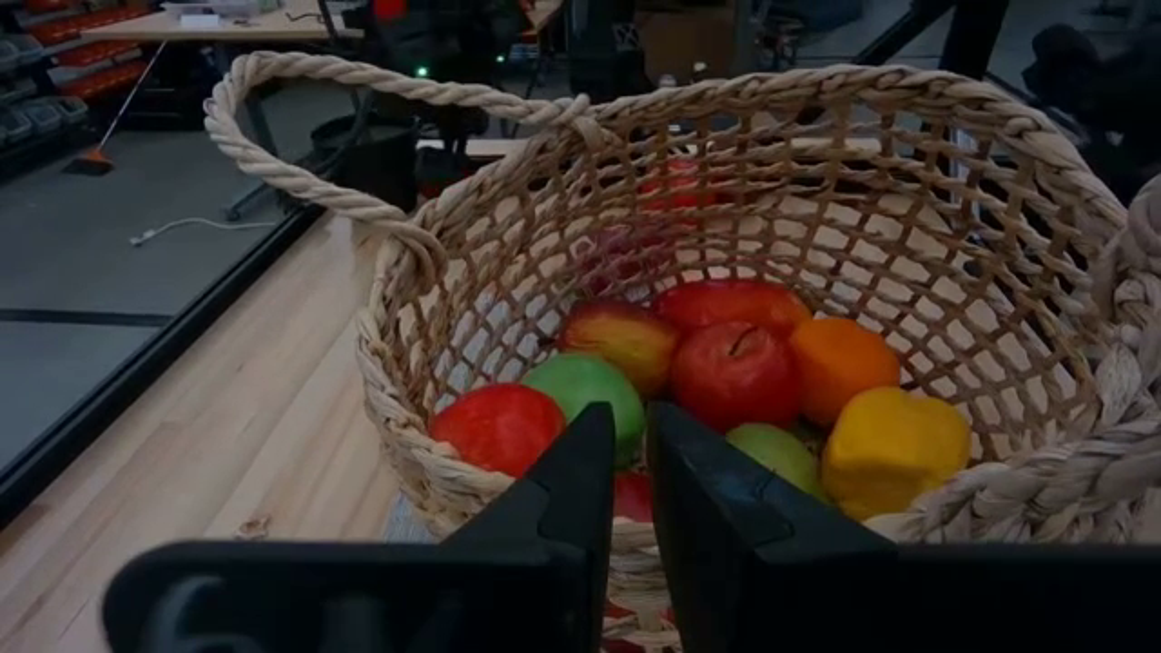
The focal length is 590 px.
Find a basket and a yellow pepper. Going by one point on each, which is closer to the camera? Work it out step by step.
Basket: at (1034, 356), depth ≈ 26.2 cm
Yellow pepper: at (900, 436), depth ≈ 29.6 cm
Depths: 26.2 < 29.6
Closer to the camera: basket
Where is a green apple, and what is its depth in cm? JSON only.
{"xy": [577, 380], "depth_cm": 32.8}
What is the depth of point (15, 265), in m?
2.673
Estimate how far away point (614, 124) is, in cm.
29.9
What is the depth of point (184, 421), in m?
0.435
